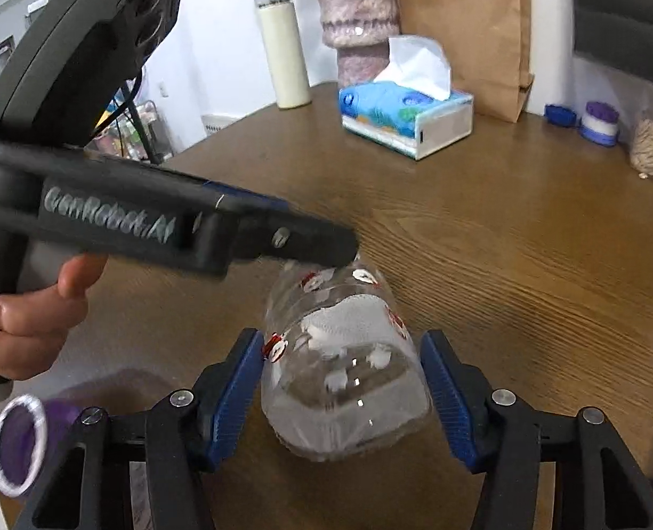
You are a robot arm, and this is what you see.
How far does the surface at [208, 432] lie from the point of view of this shot? Answer in cm. Write numbers in words. seven centimetres
Any wooden table in view? yep
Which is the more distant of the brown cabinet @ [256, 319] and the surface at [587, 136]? not in view
Is the cream flask nearer than 63 centimetres to the camera or not? yep
The surface at [467, 444] or the surface at [456, 484]: which one is farther away from the camera? the surface at [456, 484]
What's the range from the camera to the paper bag? Answer in cm. Write numbers in words. thirty-three centimetres
